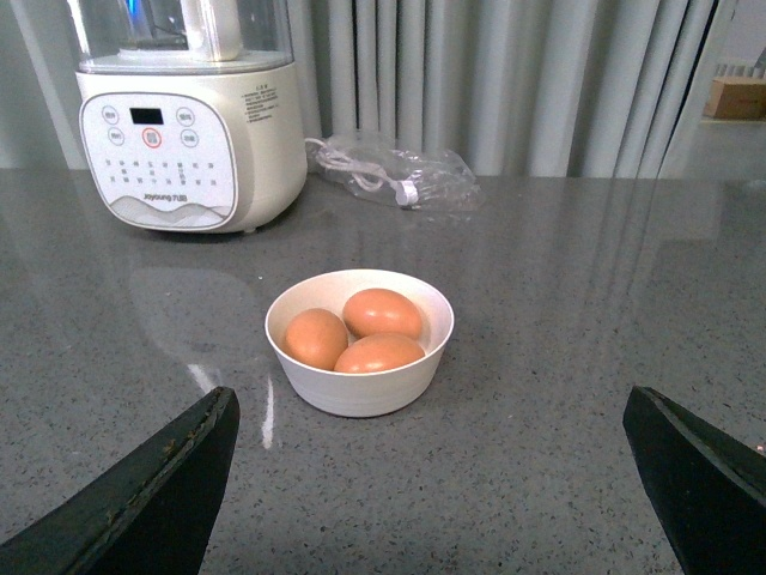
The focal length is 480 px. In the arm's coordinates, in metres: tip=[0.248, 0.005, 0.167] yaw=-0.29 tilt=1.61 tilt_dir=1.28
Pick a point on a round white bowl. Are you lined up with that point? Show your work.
Round white bowl: pixel (360, 388)
Spot straight below the gripper: below the picture
Error right in the picture ≈ -0.024 m
Error up in the picture ≈ 0.129 m
Picture right, in the arm's axes = (cos(yaw), sin(yaw)) = (cos(-0.29), sin(-0.29)) = (0.958, -0.286)
Picture up, in the arm's axes = (-sin(yaw), cos(yaw)) = (0.286, 0.958)
Move = error right × picture right + error up × picture up = -0.024 × (0.958, -0.286) + 0.129 × (0.286, 0.958) = (0.014, 0.130) m
New position = tip + move = (0.248, 0.005) + (0.014, 0.130) = (0.262, 0.135) m
Length of the move = √(0.014² + 0.130²) = 0.131 m
Lined up (within 0.02 m)? 0.131 ≥ 0.02, so no
